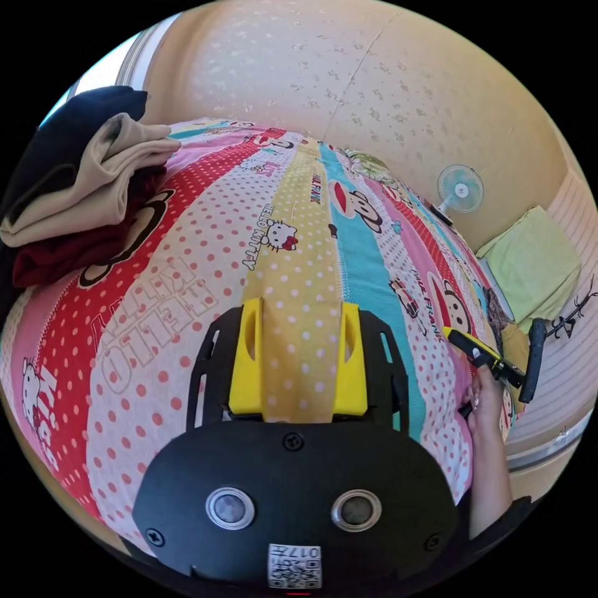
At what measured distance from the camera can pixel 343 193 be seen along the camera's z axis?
0.482 metres

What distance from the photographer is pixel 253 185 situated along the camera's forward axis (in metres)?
0.320

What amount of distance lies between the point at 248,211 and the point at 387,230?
0.395m

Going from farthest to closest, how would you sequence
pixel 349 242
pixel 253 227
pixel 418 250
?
pixel 418 250 > pixel 349 242 > pixel 253 227

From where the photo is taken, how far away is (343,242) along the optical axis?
328 millimetres

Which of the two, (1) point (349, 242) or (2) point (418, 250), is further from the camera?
(2) point (418, 250)

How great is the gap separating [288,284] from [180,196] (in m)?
0.263

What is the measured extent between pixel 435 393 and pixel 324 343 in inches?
8.61

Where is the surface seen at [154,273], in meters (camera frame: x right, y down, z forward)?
(-0.171, -0.036, 0.158)

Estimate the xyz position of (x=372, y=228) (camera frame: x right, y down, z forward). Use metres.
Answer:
(0.183, -0.202, 0.422)

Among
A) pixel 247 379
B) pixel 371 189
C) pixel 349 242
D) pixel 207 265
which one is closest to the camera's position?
pixel 247 379

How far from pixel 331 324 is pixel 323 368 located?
58 mm

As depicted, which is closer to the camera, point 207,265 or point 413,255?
point 207,265

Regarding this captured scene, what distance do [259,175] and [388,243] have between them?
369 mm

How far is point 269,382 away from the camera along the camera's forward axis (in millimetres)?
153

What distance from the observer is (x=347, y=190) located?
51.0 centimetres

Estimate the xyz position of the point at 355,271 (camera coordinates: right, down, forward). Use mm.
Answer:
(91, -58, 293)

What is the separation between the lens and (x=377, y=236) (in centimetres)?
41.0

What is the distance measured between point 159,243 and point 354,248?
333 millimetres

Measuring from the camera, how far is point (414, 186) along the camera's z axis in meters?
1.198

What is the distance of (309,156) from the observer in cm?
63.1

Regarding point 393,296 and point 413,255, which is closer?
point 393,296

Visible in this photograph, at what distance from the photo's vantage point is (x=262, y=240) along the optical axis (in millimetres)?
243
